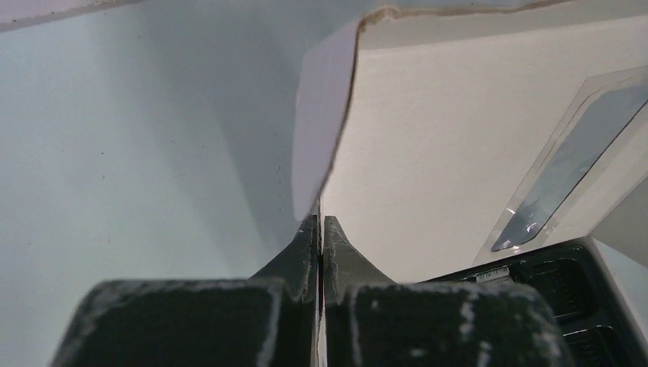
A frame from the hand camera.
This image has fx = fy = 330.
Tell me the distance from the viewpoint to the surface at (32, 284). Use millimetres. 295 millimetres
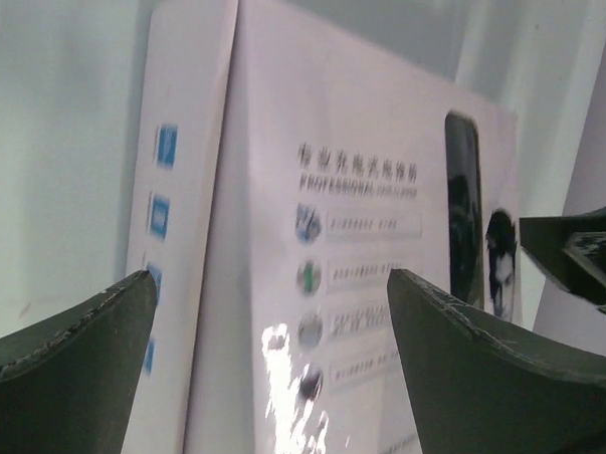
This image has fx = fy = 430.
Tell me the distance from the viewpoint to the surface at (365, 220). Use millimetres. 194 millimetres
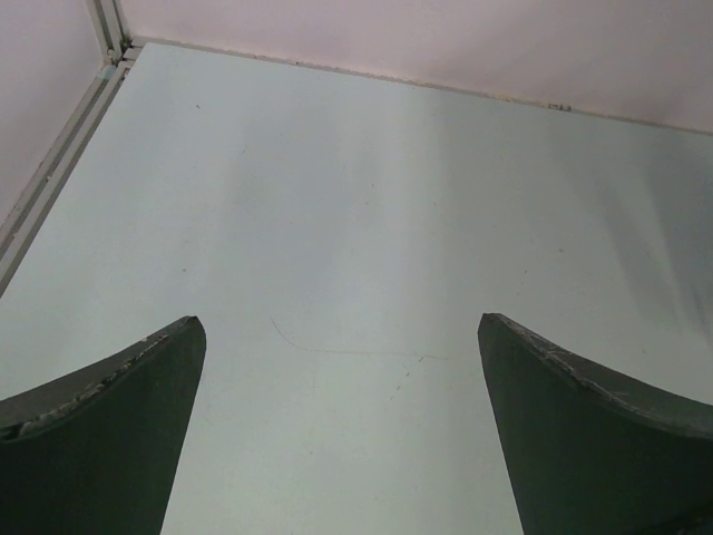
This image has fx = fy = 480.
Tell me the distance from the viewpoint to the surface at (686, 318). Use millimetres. 491 millimetres
